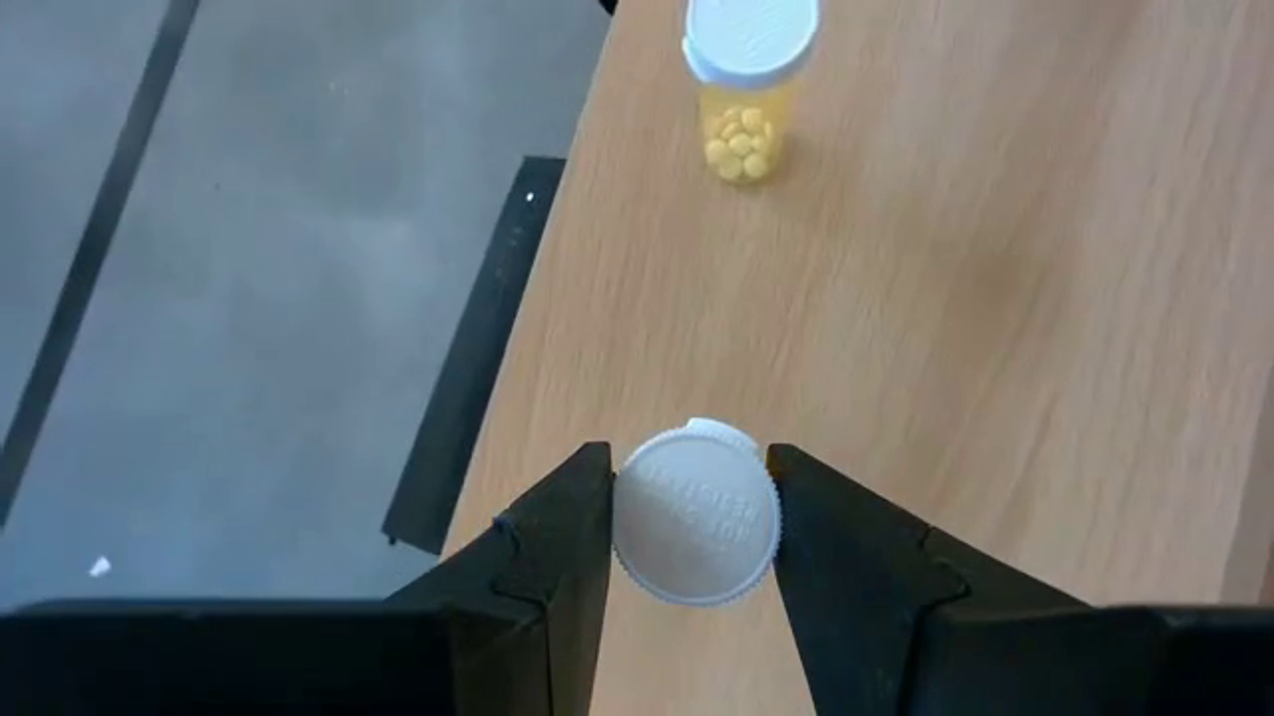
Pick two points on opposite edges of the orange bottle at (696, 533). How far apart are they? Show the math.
Actual size ≈ 2.7 cm
Endpoints: (696, 418), (696, 605)
Apparent size = 605 − 418 = 187 px
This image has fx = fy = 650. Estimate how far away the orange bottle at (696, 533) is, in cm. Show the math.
Distance = focal length × actual size ÷ apparent size = 650 × 2.7 ÷ 187 = 9.4 cm
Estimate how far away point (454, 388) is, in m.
0.927
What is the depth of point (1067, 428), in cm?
16.2
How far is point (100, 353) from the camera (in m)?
1.034
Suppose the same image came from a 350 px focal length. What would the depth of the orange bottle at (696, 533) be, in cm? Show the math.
Distance = focal length × actual size ÷ apparent size = 350 × 2.7 ÷ 187 = 5.1 cm
